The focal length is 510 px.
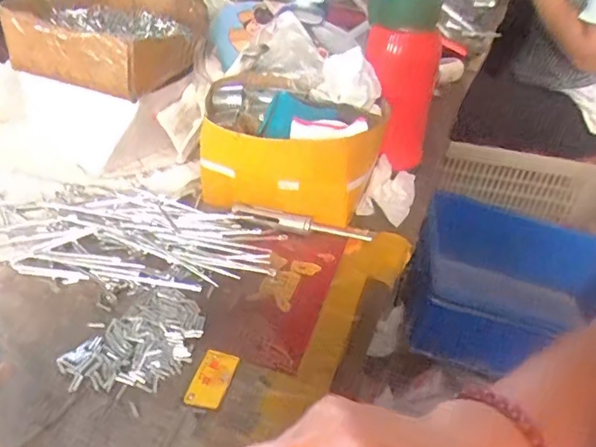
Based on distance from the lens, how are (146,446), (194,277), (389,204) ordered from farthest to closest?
(389,204) > (194,277) > (146,446)

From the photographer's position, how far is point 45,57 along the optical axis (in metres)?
0.496

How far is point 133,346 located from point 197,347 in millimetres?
46

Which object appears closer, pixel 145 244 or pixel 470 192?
pixel 145 244

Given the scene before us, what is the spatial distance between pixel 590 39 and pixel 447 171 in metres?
0.456

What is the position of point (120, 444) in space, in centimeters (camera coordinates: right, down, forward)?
(-10.8, 13.4, 31.3)

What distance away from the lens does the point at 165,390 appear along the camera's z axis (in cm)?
34.5

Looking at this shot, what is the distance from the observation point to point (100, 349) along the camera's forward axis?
1.210 ft

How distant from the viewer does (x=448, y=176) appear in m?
1.338

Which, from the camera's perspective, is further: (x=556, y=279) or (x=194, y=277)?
(x=556, y=279)

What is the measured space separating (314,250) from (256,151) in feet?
0.339

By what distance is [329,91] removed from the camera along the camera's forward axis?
517 mm

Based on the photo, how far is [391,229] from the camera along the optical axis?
50.7 cm

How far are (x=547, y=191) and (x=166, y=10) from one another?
1.066 meters

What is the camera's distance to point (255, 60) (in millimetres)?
553

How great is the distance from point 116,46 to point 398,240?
32.0 cm

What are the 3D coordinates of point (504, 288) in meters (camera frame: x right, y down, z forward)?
(0.423, 0.133, 1.058)

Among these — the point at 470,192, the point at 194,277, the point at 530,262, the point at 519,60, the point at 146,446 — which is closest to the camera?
the point at 146,446

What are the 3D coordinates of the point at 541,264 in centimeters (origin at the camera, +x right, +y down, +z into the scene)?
(49.0, 8.3, 103.8)

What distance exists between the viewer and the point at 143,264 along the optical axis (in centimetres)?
43.5

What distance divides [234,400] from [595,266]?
37.38 inches

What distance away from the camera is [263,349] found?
38.0 centimetres
